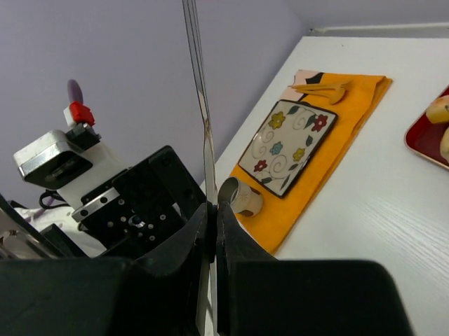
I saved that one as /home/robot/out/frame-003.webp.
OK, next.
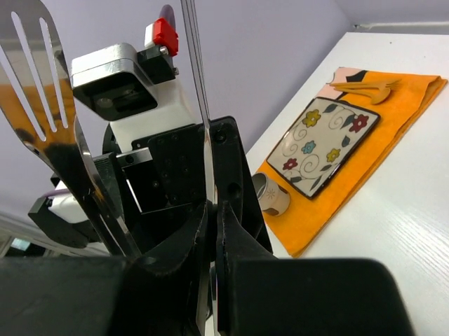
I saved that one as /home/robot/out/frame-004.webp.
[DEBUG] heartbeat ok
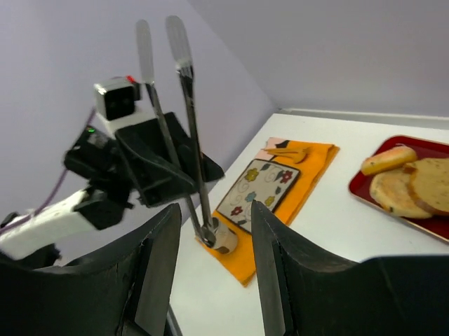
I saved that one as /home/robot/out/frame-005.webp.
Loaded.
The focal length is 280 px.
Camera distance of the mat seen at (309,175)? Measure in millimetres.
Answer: 690 mm
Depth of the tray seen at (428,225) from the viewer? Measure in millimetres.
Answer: 437 mm
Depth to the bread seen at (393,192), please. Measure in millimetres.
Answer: 467 mm
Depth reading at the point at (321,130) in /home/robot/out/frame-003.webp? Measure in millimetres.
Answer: 569 mm
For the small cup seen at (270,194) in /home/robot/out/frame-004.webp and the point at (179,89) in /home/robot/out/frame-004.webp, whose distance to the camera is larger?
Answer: The small cup seen at (270,194) in /home/robot/out/frame-004.webp
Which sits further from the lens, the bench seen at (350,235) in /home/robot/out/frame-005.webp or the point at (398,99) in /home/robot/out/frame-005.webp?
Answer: The point at (398,99) in /home/robot/out/frame-005.webp
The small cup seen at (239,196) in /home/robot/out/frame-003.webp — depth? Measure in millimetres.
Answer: 588 mm
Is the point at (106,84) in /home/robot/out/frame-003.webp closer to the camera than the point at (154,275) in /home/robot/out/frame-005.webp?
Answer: No
